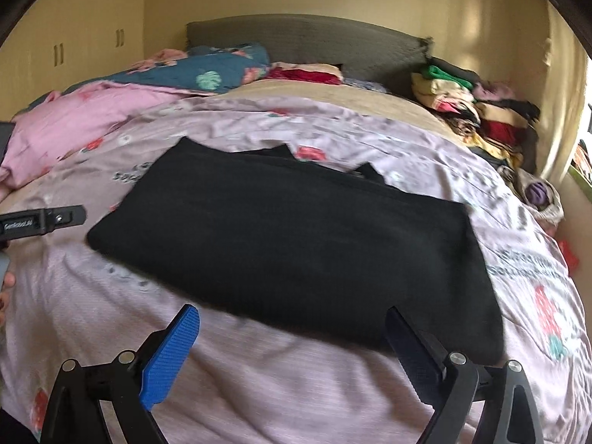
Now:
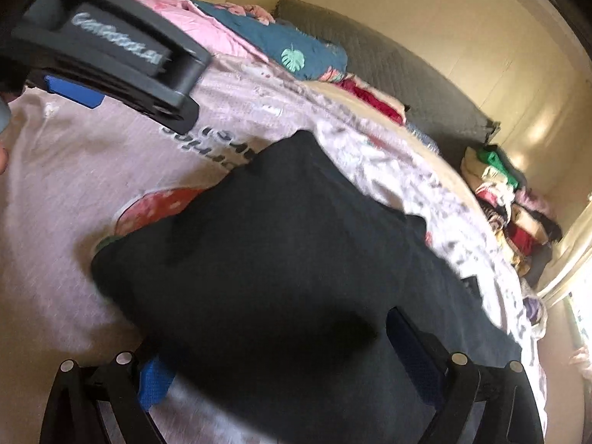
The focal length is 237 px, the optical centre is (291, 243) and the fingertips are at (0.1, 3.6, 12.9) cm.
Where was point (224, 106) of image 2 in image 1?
[146, 147]
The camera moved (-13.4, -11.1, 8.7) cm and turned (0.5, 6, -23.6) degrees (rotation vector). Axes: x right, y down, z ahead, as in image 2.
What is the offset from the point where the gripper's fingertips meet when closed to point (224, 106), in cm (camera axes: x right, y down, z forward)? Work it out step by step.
In image 1: (146, 147)
Lens distortion: too large to triangulate
Estimated depth ≈ 25.1 cm
Right of the camera ≈ -8.4 cm
Down from the camera ≈ -17.1 cm
From the fingertips = (right, down, depth) − fingertips = (-8.4, -17.1, 25.1) − (0.1, 3.6, 12.9) = (-8.5, -20.7, 12.2) cm
Is that point where the fingertips would close? no
